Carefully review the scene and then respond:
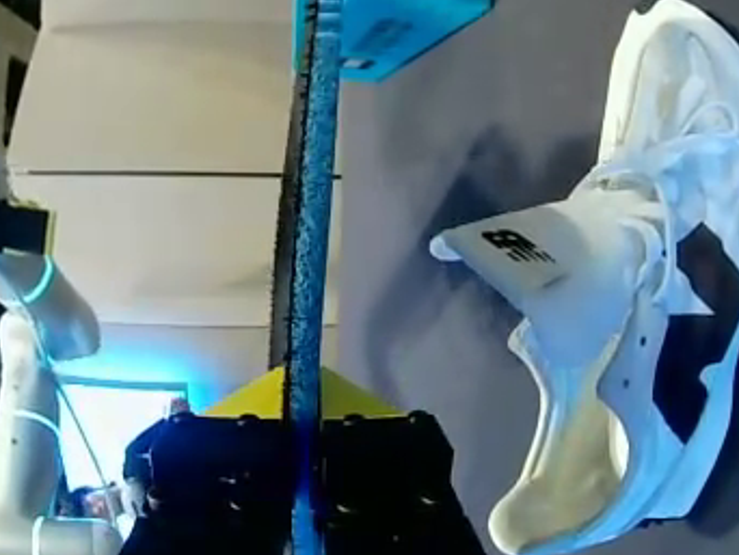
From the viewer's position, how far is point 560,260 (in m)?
0.137

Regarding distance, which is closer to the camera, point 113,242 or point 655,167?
point 655,167

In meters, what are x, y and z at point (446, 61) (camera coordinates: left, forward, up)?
(-0.096, 0.481, 0.246)

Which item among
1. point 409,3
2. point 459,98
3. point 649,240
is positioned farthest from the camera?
point 459,98

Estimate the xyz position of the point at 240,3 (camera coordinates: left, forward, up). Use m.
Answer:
(0.504, 1.553, 1.112)

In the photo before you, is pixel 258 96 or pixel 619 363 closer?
pixel 619 363

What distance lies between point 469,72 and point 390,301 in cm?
37.6

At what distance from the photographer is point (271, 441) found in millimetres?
79

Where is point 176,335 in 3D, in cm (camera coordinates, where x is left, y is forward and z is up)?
(87.2, 194.6, -29.0)

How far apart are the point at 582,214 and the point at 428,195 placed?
40.5 centimetres

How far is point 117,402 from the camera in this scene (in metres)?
1.770

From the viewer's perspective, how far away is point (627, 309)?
0.496 feet

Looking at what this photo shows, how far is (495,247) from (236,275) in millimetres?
1806

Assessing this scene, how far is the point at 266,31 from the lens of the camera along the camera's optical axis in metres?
1.625

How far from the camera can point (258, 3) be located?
61.82 inches

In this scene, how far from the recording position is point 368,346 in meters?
0.817

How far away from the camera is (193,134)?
4.980 feet

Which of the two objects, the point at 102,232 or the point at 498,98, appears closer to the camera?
the point at 498,98

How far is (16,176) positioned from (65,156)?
22.8 cm

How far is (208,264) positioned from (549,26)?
1.686m

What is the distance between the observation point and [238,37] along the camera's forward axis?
158.8cm

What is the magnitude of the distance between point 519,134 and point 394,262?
0.339 metres

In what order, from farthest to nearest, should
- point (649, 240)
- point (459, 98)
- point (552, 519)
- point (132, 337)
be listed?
point (132, 337) > point (459, 98) > point (552, 519) > point (649, 240)
